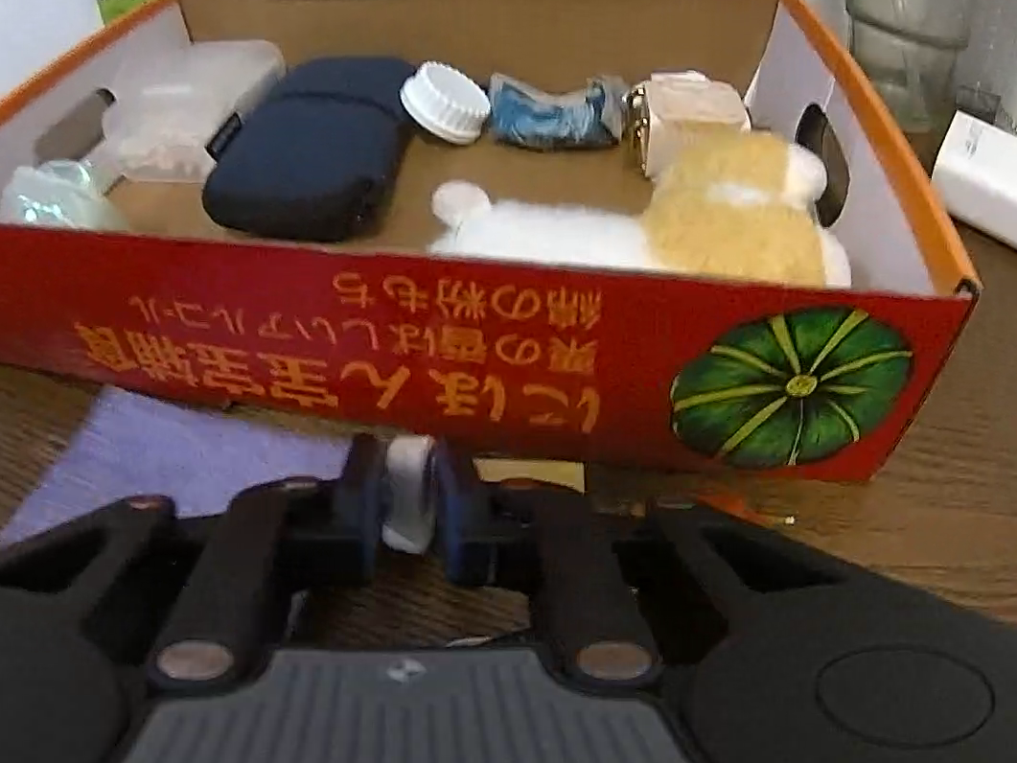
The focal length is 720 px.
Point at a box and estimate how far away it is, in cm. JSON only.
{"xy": [312, 339], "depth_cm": 17.1}
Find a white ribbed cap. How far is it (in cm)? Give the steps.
Pixel: (446, 100)
Opposite edges: (409, 76), (483, 130)
Apparent size = sqrt((483 - 409)^2 + (130 - 76)^2) = 92 px
Actual size: about 4.1 cm
Distance = focal length * actual size / apparent size = 720 * 4.1 / 92 = 32.1 cm
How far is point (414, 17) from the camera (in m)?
0.339
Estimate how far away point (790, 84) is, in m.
0.262
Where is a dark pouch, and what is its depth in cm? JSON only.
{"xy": [302, 157], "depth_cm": 26.7}
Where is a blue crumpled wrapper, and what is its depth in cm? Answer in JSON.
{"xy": [551, 114], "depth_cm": 30.5}
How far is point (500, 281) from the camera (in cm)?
14.4
